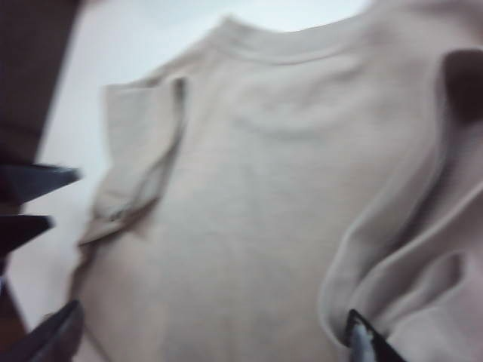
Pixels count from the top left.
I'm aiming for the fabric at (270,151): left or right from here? right
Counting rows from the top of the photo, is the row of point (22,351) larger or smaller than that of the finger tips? larger
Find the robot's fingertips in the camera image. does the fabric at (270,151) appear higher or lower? higher
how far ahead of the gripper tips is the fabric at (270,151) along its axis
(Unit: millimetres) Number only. 164
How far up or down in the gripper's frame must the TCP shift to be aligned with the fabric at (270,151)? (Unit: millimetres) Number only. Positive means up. -32
